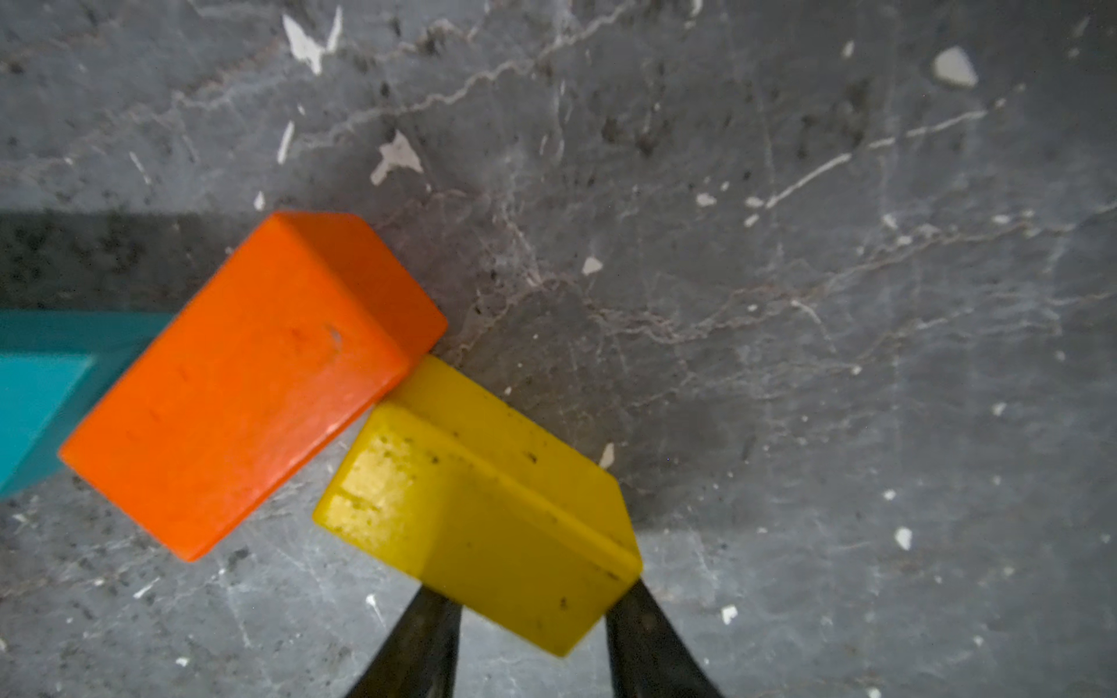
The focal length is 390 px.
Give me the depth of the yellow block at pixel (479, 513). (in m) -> Seen from the camera, the yellow block at pixel (479, 513) lies at a depth of 0.071 m.
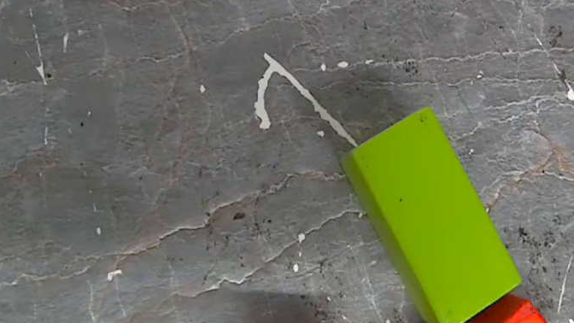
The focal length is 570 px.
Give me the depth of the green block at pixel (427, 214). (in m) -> Seen from the camera, the green block at pixel (427, 214) lies at a depth of 0.178 m.
